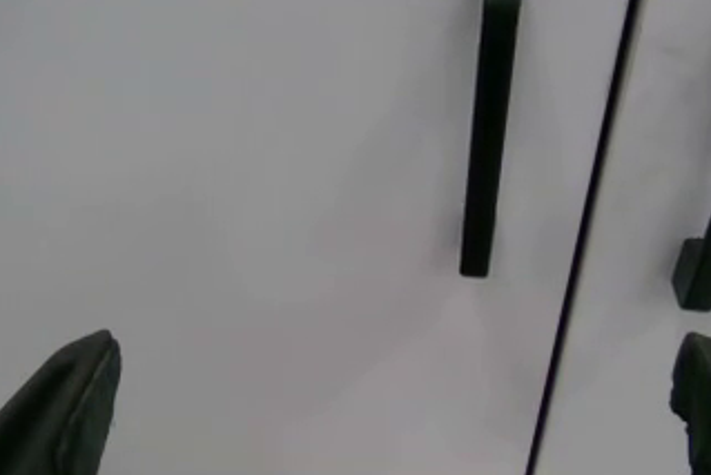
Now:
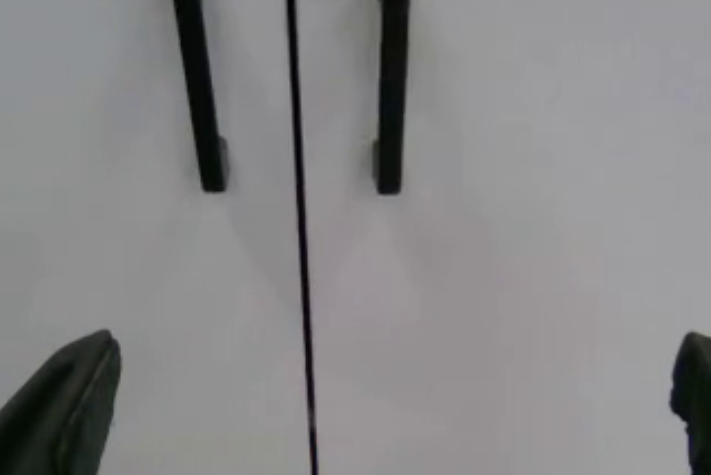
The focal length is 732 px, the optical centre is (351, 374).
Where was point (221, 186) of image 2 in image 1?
[483, 271]
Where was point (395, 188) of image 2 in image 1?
[706, 306]
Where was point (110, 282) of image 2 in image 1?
[327, 349]
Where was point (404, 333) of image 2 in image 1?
[657, 454]
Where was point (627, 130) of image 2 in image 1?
out of view
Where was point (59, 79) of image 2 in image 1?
[320, 126]
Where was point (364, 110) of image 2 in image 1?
[682, 199]
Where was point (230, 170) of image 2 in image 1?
[497, 255]
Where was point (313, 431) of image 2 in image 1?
out of view
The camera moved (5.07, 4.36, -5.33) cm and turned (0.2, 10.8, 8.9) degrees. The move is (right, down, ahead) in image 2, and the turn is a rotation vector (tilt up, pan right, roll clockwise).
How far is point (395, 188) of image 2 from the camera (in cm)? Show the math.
Match in image 1: (706, 306)
Lens distortion: small
Without the rotation = (706, 306) rotated by (-0.2, -10.8, -8.9) degrees = (535, 273)
Disparity in x = 535 - 395 = 140 px
Pixels from centre = 535 - 351 = 184 px
Depth = (focal length * move right - pixels from centre * move ahead) / disparity = (732 * 5.07 - 184 * (-5.33)) / 140 = (3711.24 - (-980.72)) / 140 = 4691.96 / 140 = 33.5 cm
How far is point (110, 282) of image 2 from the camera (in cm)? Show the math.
Match in image 1: (327, 349)
Lens distortion: small
Without the rotation = (327, 349) rotated by (-0.2, -10.8, -8.9) degrees = (183, 366)
Disparity in y = 366 - 282 = 84 px
Pixels from centre = 366 - 374 = -8 px
Depth = (focal length * move down - pixels from centre * move ahead) / disparity = (732 * 4.36 - (-8) * (-5.33)) / 84 = (3191.52 - 42.64) / 84 = 3148.88 / 84 = 37.5 cm
